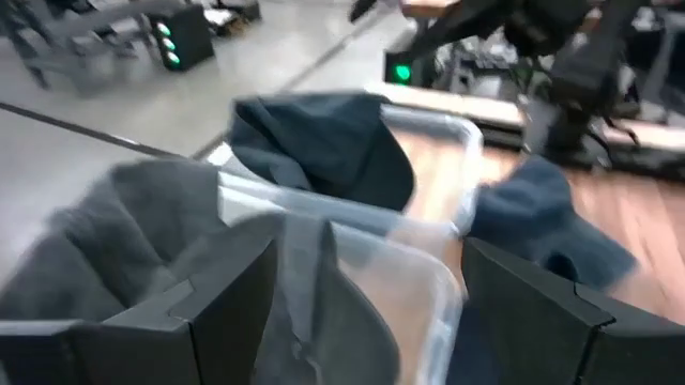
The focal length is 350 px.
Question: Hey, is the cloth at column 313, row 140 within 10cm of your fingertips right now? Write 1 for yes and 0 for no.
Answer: 0

